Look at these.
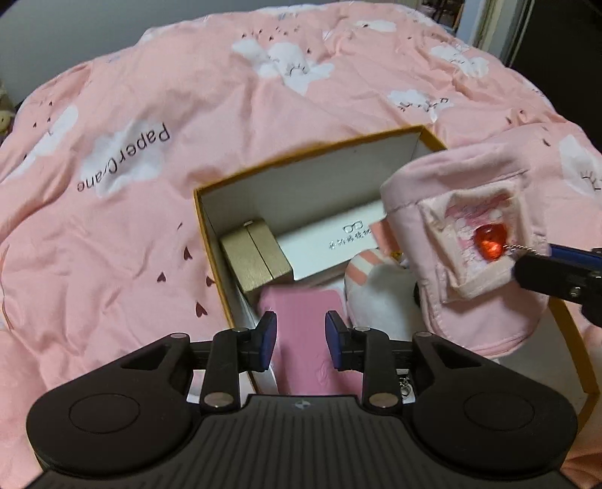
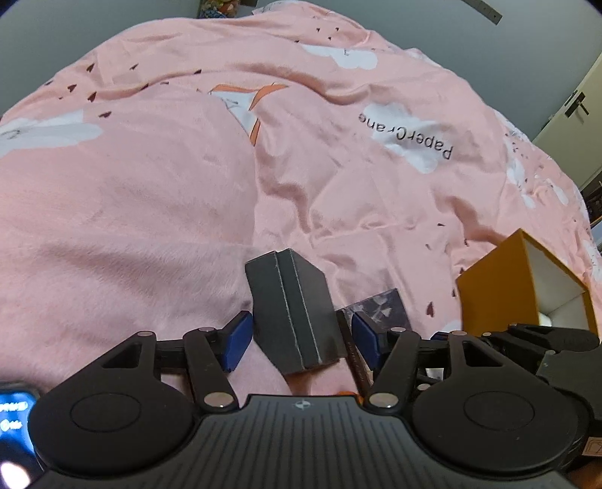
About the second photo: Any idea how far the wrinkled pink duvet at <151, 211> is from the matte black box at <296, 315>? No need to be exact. Approx. 99 mm.
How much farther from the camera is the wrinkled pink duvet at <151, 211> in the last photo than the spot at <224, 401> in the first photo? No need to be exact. 72 mm.
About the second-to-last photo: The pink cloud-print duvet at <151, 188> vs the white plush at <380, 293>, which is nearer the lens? The white plush.
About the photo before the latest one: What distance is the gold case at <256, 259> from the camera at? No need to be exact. Approx. 226 mm.
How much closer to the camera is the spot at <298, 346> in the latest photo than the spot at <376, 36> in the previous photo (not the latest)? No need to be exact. 461 mm.
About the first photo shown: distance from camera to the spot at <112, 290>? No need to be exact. Approx. 254 mm.
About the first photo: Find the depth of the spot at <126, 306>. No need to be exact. Approx. 241 mm.
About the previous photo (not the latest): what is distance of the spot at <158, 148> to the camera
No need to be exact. Approx. 342 mm.
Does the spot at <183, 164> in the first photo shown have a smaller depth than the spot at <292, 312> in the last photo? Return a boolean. False
